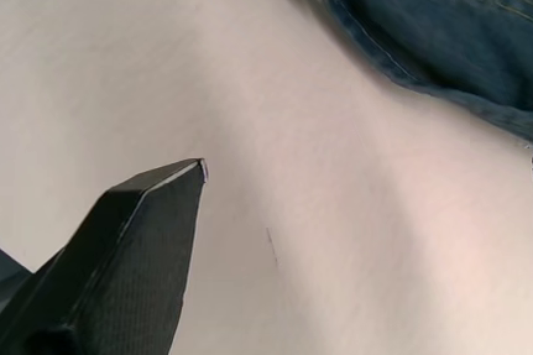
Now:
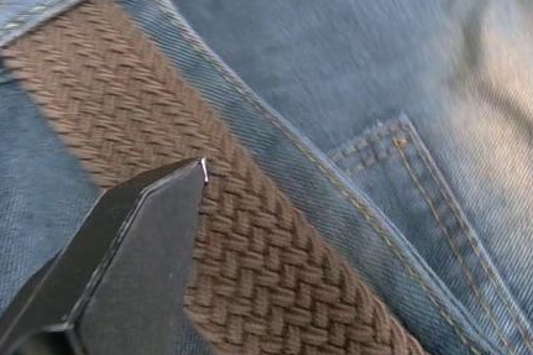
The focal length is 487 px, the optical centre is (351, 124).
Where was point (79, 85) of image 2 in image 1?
out of view
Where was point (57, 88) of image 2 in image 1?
out of view
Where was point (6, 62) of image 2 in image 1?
out of view
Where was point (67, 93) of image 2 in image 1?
out of view
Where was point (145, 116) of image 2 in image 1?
out of view
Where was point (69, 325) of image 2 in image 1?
on the gripper
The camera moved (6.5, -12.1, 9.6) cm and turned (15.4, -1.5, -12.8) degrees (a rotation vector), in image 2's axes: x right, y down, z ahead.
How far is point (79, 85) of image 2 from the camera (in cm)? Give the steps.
Match in image 1: out of view, so can't triangulate
Estimated depth: about 11.8 cm
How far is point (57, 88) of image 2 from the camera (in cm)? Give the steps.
Match in image 1: out of view, so can't triangulate
Estimated depth: about 11.9 cm
